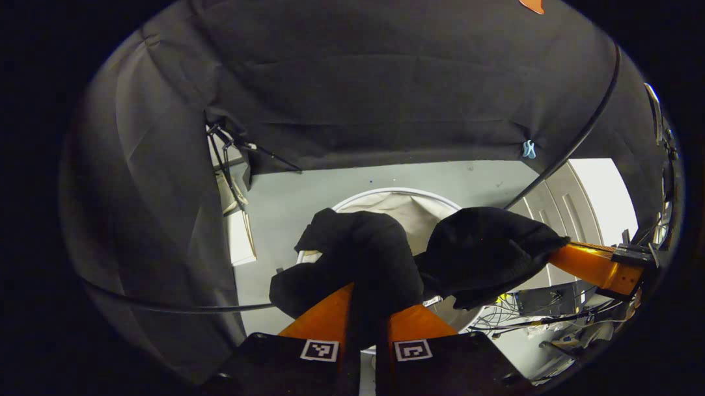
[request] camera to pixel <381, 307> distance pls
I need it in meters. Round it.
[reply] 0.11 m.
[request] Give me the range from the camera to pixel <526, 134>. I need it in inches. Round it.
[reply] 32 in.
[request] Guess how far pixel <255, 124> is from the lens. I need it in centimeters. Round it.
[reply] 75 cm.
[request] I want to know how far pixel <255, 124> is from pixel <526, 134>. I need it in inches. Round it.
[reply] 54 in.
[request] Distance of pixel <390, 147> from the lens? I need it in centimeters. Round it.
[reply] 94 cm.
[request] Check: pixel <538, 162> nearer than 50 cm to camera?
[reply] No.
